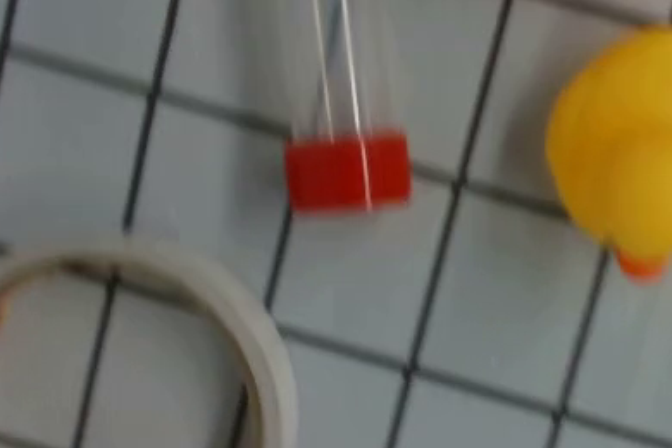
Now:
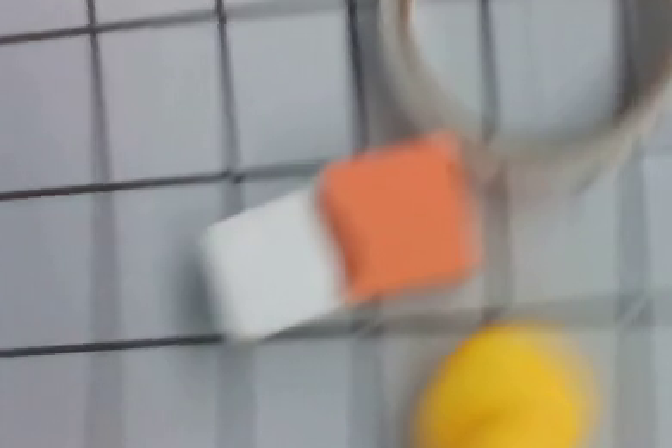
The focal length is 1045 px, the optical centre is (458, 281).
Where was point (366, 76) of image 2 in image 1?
out of view
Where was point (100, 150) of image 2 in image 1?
out of view
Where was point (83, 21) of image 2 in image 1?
out of view
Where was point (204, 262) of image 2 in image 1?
out of view
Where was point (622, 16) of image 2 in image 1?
out of view
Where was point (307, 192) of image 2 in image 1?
out of view
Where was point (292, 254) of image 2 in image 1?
out of view
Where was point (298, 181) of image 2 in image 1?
out of view
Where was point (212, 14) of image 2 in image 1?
out of view
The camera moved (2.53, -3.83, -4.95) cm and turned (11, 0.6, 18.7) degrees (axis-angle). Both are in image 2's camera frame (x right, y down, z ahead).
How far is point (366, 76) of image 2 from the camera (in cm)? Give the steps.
In image 1: out of view, so can't triangulate
Depth by eye ≈ 31.5 cm
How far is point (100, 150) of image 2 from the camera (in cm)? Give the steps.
In image 1: out of view, so can't triangulate
Depth by eye ≈ 32.1 cm
